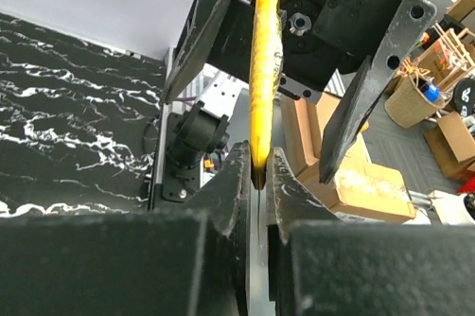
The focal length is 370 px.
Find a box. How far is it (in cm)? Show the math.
Pixel: (460, 158)
Edge pixels: (440, 167), (473, 138)
Apparent span = √((473 − 440)² + (167 − 138)²) = 44 px
Physical span ≈ 33.7 cm
Depth = focal length × physical span ÷ apparent span = 370 × 33.7 ÷ 44 = 283.4 cm
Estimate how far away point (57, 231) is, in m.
0.034
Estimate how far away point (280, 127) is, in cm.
92.8
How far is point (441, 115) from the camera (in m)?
3.185
